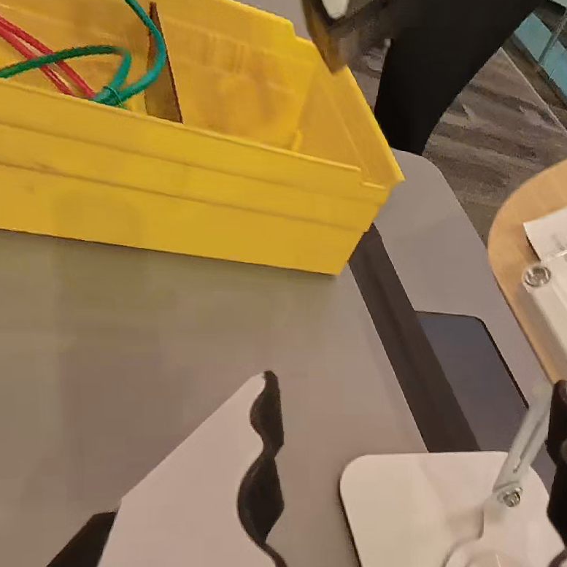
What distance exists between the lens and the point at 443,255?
599 mm

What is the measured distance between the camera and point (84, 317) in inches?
15.88

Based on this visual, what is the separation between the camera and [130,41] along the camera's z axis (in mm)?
570

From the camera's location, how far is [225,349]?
415mm

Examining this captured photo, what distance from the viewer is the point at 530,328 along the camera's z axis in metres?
0.259

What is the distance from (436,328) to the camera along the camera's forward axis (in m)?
0.505

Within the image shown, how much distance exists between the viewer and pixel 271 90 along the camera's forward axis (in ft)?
2.005
